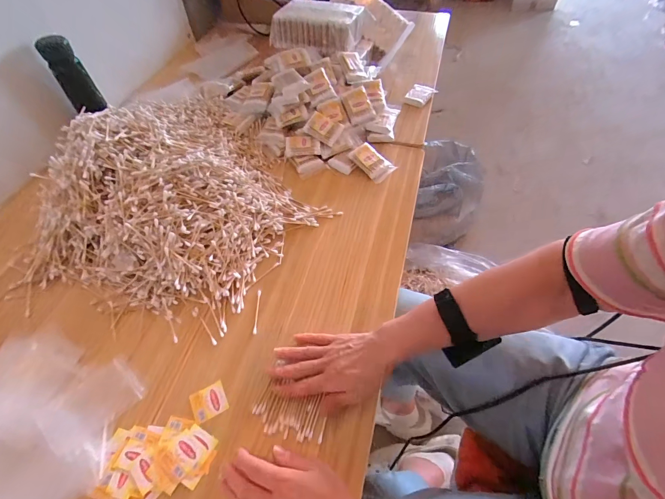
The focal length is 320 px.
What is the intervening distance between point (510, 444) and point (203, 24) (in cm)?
148.4

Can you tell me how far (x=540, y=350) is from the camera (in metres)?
0.445

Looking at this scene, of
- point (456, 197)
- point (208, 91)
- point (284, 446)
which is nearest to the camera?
point (284, 446)

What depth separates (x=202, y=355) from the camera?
49.5cm

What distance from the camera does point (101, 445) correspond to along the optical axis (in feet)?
1.373

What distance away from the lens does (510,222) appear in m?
1.792

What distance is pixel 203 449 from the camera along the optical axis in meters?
0.418

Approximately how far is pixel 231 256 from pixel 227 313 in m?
0.100

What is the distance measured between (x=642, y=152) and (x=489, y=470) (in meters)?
2.019

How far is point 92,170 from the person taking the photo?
57.0 centimetres

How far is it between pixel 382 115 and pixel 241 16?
0.769 metres

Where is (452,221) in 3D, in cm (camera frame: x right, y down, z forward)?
(46.3, -10.8, 125.1)

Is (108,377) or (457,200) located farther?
(457,200)

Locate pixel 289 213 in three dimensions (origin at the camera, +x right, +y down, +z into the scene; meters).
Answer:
(-0.086, -0.072, 0.645)

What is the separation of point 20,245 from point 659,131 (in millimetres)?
2545

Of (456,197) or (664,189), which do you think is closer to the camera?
(456,197)

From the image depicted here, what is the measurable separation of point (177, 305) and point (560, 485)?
0.539m

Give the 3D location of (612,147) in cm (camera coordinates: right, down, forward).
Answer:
(141.4, -51.5, 163.8)

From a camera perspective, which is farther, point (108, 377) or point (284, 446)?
point (108, 377)

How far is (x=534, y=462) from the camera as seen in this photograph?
0.428 meters

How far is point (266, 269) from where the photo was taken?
58.0 cm

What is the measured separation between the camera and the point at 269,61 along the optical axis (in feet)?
3.001

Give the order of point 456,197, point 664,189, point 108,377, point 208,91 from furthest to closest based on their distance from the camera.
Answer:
point 664,189 > point 456,197 > point 208,91 > point 108,377
